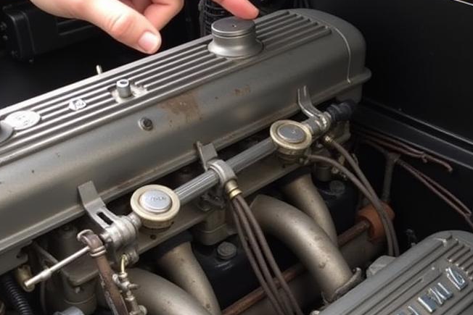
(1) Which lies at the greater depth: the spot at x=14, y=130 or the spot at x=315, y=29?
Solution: spot at x=315, y=29
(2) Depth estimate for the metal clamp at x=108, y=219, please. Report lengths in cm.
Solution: 96.7
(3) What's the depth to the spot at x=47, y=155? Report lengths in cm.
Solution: 96.3
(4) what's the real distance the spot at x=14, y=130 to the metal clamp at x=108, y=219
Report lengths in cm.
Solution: 11.2
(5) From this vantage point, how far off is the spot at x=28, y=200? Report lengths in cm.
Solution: 94.5
